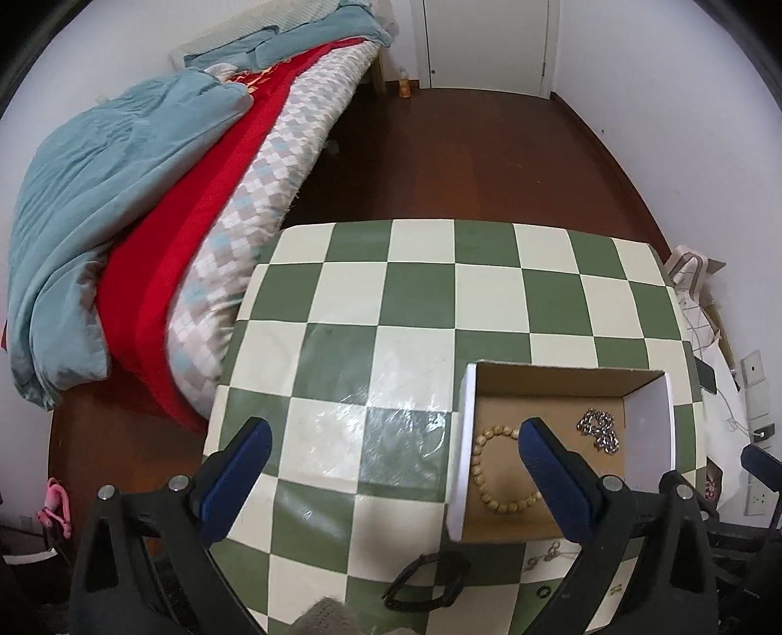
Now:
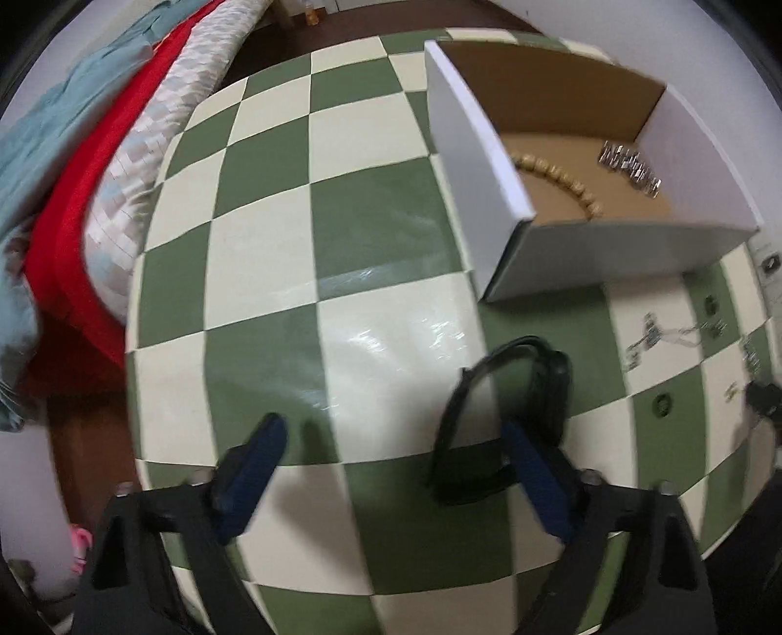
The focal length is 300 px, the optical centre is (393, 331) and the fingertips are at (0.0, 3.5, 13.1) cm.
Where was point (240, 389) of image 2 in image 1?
[296, 523]
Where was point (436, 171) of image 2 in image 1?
[451, 426]
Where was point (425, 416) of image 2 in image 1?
[395, 567]
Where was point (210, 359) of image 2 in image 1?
[278, 499]
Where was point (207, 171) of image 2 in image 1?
[288, 346]
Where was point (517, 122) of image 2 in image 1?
[521, 393]
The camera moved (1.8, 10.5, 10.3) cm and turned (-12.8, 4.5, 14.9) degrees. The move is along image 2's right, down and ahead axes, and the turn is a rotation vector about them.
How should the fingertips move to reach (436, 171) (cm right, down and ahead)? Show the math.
Match in image 1: (451, 426)
Lens distortion: too large to triangulate
Depth ≈ 15.5 cm
Right of the camera ≈ 2.5 cm
Down from the camera ≈ -9.3 cm
From the fingertips = (right, down, depth) − fingertips = (2.5, -9.3, 15.5) − (0.0, 3.5, 13.1) = (2.5, -12.8, 2.4) cm
Is that point where the fingertips would close? no
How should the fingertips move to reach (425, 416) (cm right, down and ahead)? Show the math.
Match in image 1: (395, 567)
Lens distortion: too large to triangulate
Depth ≈ 13.0 cm
Right of the camera = (x − centre x) × depth ÷ focal length = (425 − 393) × 13.0 ÷ 300 = 1.4 cm
Down from the camera = (y − centre y) × depth ÷ focal length = (416 − 331) × 13.0 ÷ 300 = 3.7 cm
From the fingertips = (right, down, depth) − fingertips = (1.4, 3.7, 13.0) − (0.0, 3.5, 13.1) = (1.4, 0.2, -0.1) cm
Is that point where the fingertips would close? yes
